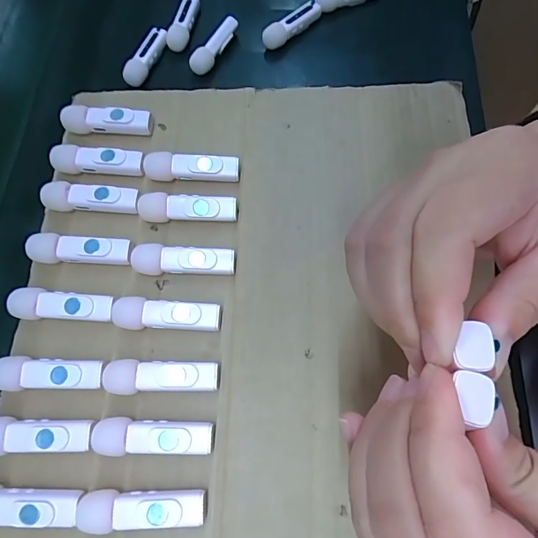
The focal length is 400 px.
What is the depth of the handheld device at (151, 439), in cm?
21.8
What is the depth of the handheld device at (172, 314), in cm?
24.2
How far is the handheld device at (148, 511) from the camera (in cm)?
20.7
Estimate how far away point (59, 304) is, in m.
0.237
